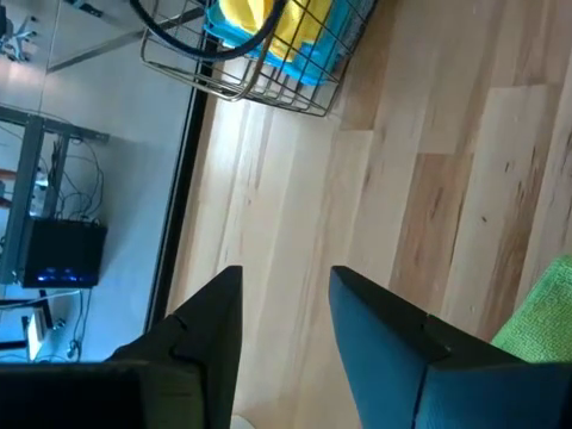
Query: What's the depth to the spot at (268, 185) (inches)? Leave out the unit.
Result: 17.1
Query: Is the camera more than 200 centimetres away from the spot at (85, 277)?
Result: yes
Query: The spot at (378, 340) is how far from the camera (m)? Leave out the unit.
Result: 0.076
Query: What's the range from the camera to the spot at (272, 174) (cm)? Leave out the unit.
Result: 43.2
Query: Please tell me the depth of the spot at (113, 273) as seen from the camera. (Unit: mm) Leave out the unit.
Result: 2592
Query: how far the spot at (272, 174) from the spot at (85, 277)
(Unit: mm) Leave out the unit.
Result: 2803
